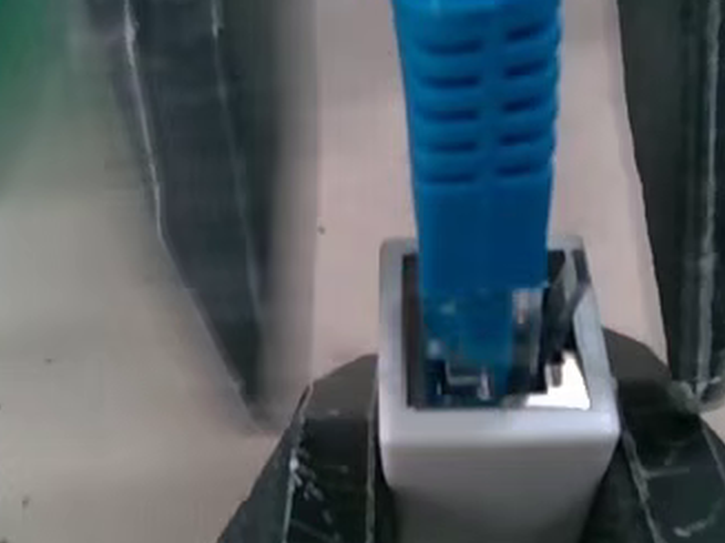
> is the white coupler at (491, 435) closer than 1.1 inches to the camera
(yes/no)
no
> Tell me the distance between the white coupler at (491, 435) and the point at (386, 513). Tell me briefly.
Roughly 0.4 inches in a straight line.
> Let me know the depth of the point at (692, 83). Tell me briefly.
About 2.4 inches.
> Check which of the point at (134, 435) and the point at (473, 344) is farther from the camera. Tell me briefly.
the point at (134, 435)
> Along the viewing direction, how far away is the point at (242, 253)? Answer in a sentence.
It's roughly 2.5 inches from the lens.
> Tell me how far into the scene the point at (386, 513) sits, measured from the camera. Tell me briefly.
Approximately 2.7 inches.
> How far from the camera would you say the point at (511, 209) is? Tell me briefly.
Maybe 2.4 inches.
